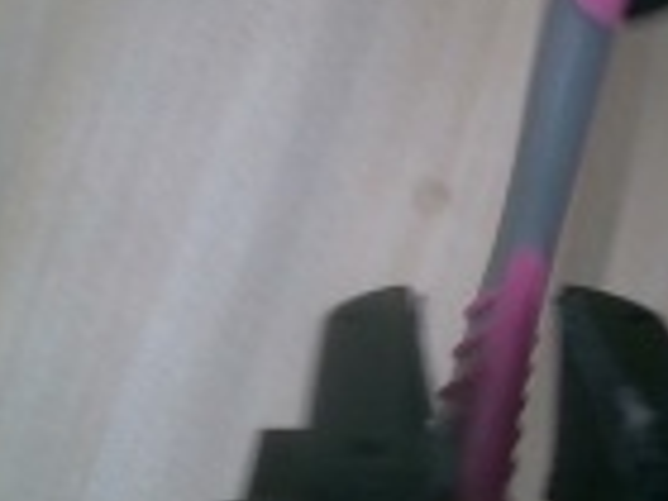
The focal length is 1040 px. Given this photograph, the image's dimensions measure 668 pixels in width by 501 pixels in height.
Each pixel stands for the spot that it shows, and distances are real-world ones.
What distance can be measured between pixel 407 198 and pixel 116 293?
0.05 meters

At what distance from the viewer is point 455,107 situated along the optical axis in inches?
7.14

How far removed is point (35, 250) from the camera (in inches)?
7.03

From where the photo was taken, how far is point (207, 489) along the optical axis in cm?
17.0

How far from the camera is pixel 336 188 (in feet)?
0.59

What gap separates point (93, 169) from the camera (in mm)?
181

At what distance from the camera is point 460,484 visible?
95 mm

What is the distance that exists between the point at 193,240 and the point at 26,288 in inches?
1.15

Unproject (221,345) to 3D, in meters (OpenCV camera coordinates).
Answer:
(-0.019, 0.016, 0.174)

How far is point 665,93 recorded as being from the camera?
0.18 meters

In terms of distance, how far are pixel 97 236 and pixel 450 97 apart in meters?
0.07

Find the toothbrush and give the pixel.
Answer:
(536, 169)

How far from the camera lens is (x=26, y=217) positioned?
0.18 meters

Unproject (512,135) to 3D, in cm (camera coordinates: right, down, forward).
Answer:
(3.1, -2.0, 18.0)

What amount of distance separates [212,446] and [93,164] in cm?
5.3
